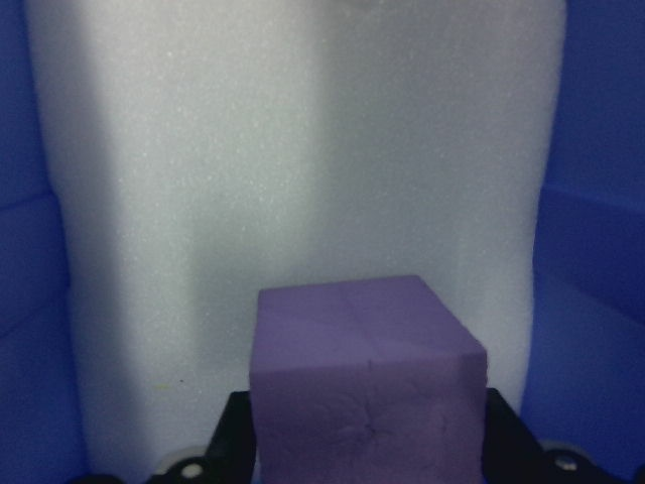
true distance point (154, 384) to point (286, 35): 14.2cm
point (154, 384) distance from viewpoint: 18.7cm
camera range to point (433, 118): 17.4cm
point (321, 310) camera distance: 16.4cm
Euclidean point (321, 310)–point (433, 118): 8.2cm
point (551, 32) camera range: 16.9cm
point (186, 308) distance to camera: 18.1cm
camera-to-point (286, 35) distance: 16.3cm
